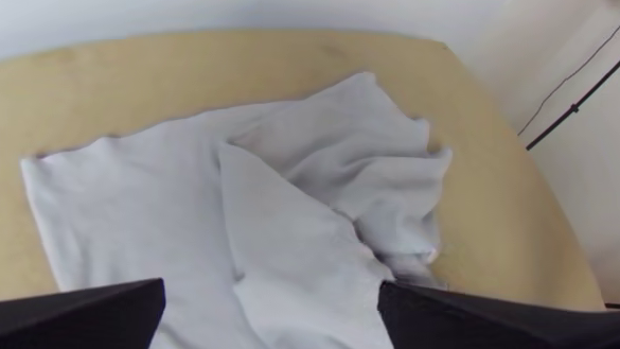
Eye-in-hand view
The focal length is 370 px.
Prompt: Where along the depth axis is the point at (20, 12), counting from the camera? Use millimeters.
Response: It's 225 mm away.

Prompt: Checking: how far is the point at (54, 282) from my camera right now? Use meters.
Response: Somewhere near 0.175 m.

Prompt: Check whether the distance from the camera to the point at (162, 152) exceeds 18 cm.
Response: Yes

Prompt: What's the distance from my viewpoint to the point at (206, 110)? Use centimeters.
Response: 29.8 cm from the camera.

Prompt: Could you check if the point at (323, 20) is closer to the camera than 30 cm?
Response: No

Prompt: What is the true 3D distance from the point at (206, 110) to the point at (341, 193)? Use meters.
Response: Close to 0.134 m.

